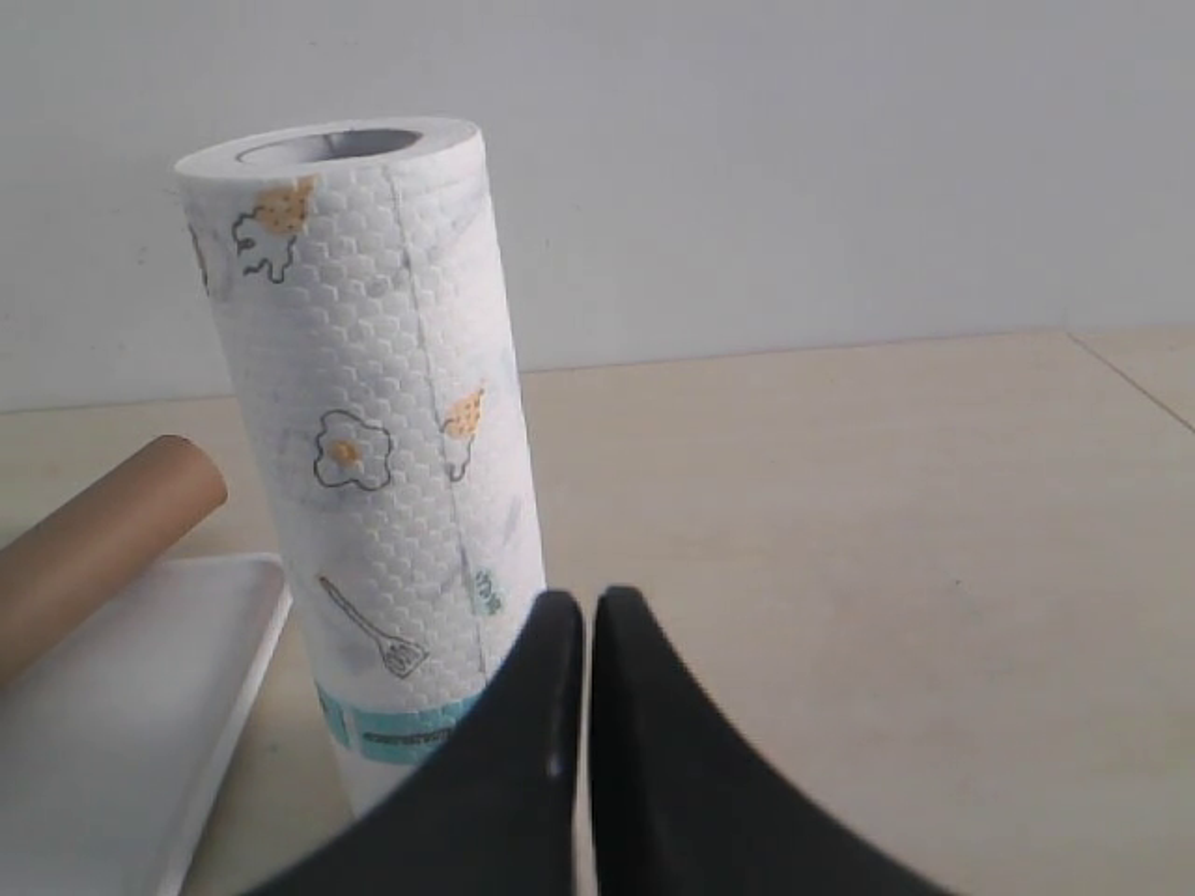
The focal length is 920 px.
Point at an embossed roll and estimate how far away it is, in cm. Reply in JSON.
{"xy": [346, 241], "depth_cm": 22.2}
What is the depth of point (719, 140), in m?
0.630
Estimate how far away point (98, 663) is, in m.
0.438
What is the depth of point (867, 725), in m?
0.371
